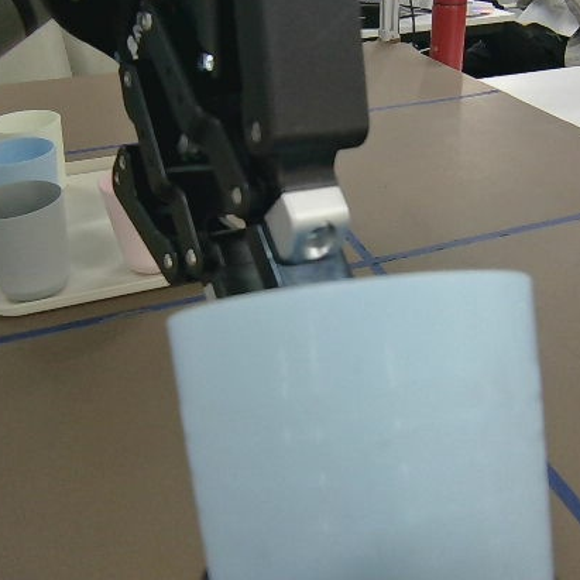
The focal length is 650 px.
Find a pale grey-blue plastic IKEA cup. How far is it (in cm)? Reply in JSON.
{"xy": [361, 414], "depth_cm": 10.7}
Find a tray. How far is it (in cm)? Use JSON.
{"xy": [98, 277], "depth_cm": 57.8}
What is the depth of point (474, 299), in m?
0.116
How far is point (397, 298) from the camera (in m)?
0.111
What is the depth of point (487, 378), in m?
0.115
